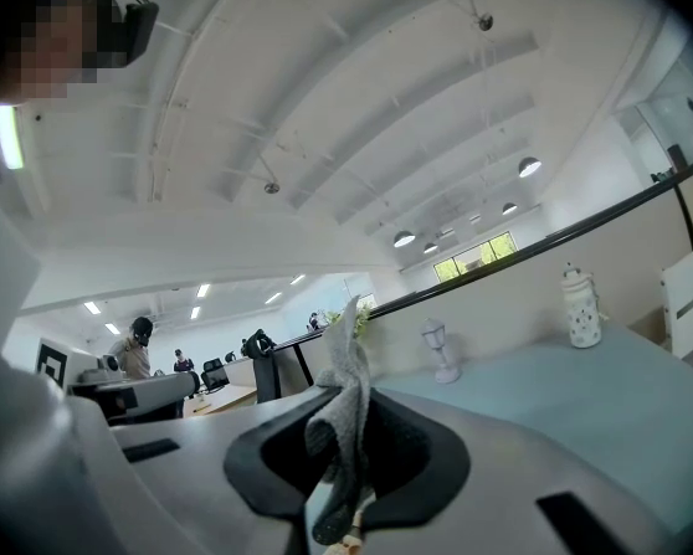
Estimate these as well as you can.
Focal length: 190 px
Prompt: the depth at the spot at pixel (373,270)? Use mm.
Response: 5306

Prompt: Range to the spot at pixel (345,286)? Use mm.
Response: 5336

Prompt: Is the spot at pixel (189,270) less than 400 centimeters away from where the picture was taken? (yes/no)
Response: Yes.

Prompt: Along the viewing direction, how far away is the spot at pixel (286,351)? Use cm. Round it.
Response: 107

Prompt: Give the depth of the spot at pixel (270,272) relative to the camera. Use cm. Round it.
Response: 295

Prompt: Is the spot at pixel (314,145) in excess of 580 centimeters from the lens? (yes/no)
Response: No.

